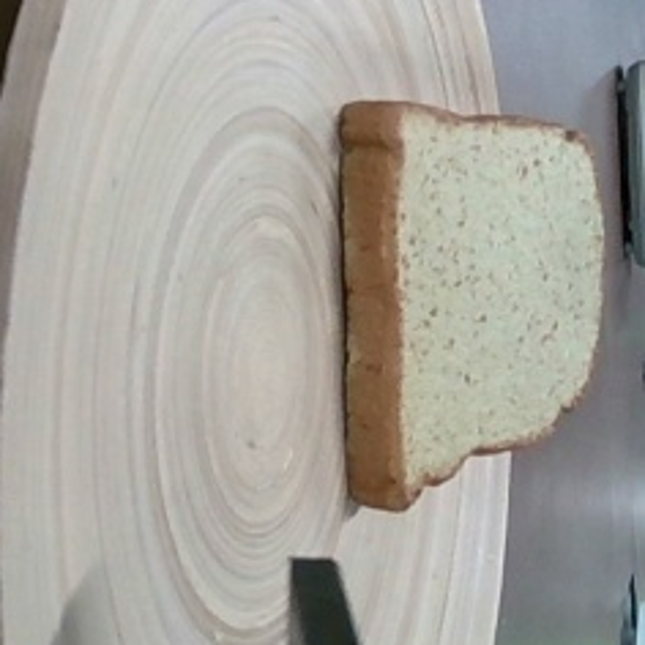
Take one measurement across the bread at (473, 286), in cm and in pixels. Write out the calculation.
True size ≈ 10.2 cm
Edges: (470, 119), (476, 452)
Size in pixels = sqrt((476 - 470)^2 + (452 - 119)^2) = 333 px
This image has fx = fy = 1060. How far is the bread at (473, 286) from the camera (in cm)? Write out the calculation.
Distance from the camera = focal length * true size / size in pixels = 1060 * 10.2 / 333 = 32.5 cm
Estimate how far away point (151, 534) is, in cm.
20.4
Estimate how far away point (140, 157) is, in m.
0.195
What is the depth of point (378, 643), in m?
0.306
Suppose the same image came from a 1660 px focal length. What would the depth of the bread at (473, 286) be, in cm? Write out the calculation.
Distance from the camera = focal length * true size / size in pixels = 1660 * 10.2 / 333 = 50.8 cm
